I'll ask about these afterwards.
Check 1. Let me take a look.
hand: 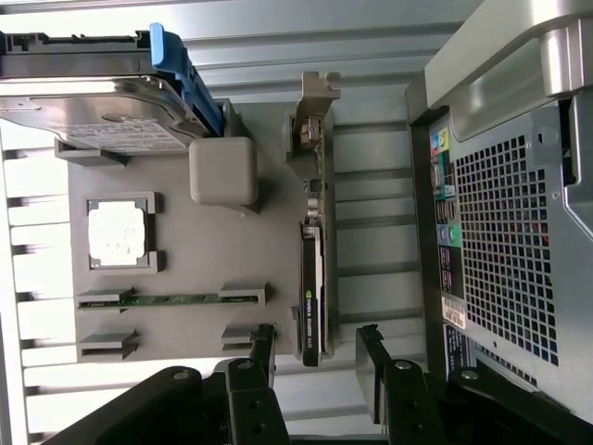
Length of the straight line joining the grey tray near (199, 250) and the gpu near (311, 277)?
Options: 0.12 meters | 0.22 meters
0.12 meters
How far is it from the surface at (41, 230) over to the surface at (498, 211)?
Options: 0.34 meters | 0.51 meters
0.34 meters
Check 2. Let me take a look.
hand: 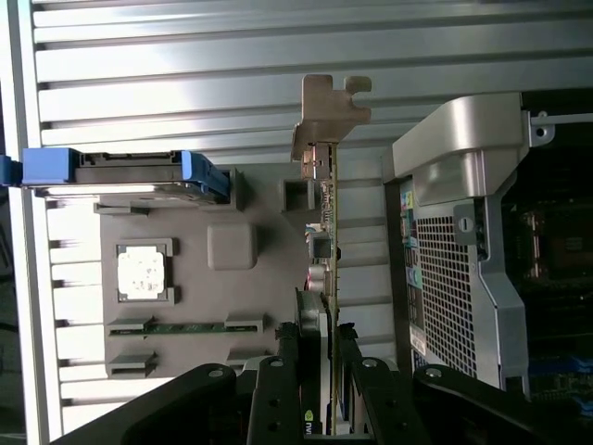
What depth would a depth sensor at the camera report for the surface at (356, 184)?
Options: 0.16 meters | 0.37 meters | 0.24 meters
0.37 meters
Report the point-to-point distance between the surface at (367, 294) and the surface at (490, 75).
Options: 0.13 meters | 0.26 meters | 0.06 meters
0.26 meters
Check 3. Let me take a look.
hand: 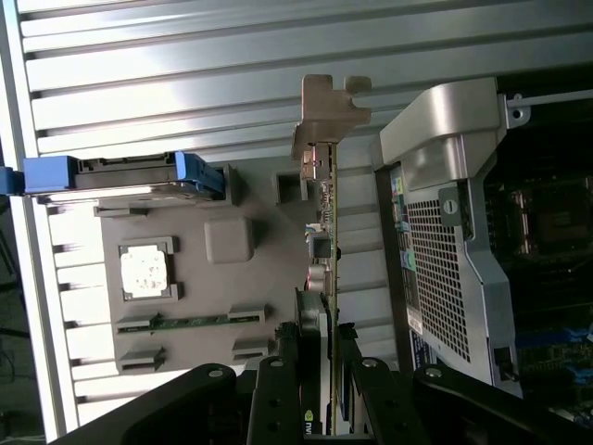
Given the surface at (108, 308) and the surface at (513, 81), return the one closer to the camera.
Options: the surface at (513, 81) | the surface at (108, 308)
the surface at (513, 81)
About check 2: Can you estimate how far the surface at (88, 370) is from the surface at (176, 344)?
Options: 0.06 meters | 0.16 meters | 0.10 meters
0.10 meters
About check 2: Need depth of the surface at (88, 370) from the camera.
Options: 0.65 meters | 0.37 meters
0.37 meters
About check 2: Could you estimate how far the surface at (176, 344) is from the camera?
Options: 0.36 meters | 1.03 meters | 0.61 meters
0.36 meters
